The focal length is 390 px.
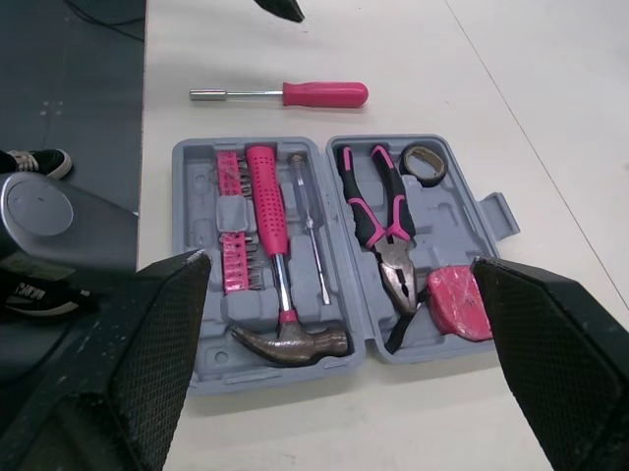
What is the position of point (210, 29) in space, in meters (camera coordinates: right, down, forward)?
(-0.119, -0.237, 0.426)

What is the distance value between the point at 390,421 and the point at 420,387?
0.031 meters

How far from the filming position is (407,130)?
15.21 inches

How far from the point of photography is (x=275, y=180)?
12.29 inches

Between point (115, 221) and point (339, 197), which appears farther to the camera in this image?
point (115, 221)

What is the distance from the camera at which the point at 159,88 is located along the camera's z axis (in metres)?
0.371

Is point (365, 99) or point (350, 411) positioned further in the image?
point (365, 99)

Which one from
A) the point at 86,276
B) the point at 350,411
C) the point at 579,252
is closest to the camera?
the point at 350,411

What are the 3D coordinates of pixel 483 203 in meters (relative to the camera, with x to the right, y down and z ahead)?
(0.141, -0.030, 0.320)

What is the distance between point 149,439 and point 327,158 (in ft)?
0.938

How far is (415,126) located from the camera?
39.1 centimetres

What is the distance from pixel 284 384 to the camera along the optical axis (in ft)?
0.765

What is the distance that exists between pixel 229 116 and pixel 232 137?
0.053 m

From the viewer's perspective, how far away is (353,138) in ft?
1.119

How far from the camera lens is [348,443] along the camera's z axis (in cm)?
23.8

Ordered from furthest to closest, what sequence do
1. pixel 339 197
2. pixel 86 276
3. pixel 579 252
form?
1. pixel 86 276
2. pixel 579 252
3. pixel 339 197

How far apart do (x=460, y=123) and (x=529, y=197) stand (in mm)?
106

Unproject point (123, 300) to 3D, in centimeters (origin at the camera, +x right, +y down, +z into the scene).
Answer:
(-3.4, 1.1, 6.8)

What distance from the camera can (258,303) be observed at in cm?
25.7

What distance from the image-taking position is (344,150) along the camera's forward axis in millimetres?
333

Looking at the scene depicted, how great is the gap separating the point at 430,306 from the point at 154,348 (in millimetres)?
243

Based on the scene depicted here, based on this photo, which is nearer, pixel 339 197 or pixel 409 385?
pixel 409 385

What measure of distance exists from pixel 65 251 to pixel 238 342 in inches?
8.77
